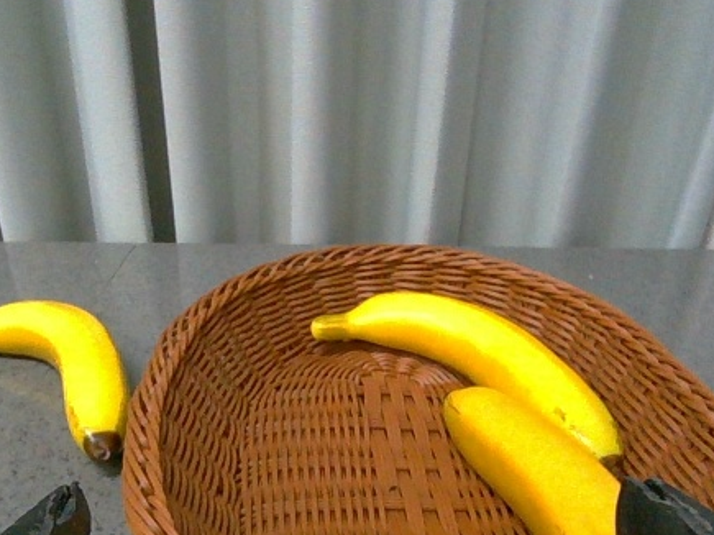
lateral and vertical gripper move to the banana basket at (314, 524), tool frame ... 0.7 cm to the right, 14.6 cm down
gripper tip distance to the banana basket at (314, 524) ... 20.3 cm
